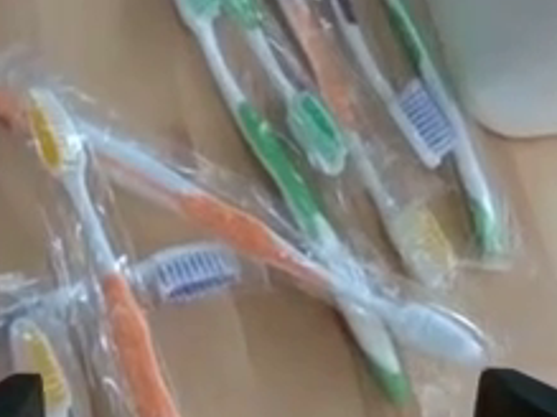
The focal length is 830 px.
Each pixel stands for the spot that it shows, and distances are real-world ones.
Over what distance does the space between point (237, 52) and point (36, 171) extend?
3.51 inches

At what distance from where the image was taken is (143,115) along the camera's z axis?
0.969 feet

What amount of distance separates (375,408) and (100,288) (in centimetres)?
10.2

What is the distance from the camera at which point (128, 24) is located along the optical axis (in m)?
0.307

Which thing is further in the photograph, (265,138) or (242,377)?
(265,138)

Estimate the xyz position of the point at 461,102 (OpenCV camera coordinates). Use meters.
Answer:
(0.071, -0.041, 0.338)

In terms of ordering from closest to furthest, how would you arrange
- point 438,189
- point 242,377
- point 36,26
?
point 242,377, point 36,26, point 438,189

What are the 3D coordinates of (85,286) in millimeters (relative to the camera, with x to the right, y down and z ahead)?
(-62, 25, 258)

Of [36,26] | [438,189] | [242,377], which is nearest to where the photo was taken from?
[242,377]

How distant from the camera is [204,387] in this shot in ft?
0.871

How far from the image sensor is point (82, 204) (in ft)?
0.870

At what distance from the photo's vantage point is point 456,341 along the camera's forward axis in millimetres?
269

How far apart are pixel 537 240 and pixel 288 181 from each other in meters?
0.104

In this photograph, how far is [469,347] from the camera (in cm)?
27.0

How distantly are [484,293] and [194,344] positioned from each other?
112mm

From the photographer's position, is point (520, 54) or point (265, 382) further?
point (520, 54)

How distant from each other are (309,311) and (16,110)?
0.398 ft

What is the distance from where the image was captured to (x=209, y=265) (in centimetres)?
27.0

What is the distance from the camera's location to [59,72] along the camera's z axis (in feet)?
0.952

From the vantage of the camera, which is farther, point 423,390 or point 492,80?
point 492,80

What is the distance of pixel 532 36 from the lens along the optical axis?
29.8cm

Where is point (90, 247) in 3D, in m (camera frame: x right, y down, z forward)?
(-0.061, 0.013, 0.264)

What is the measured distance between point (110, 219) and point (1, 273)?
39 millimetres
